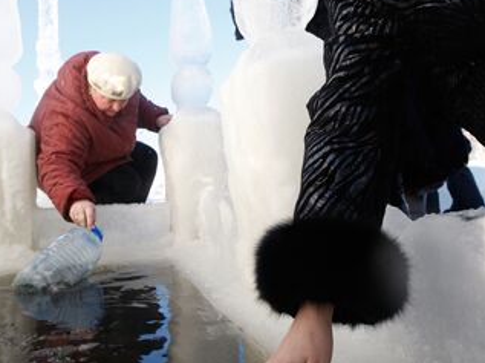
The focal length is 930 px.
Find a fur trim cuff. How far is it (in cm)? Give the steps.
Location: (332, 270)
Edges: (257, 256), (406, 282)
Span in pixels = √((406 - 257)² + (282 - 256)²) = 151 px
Physical span ≈ 20.2 cm
Depth = focal length · physical span / span in pixels = 930 · 20.2 / 151 = 124.4 cm
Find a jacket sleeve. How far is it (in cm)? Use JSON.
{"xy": [345, 181], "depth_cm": 130.0}
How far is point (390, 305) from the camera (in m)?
1.26
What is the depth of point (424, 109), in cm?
181.2
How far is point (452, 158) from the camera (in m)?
1.91
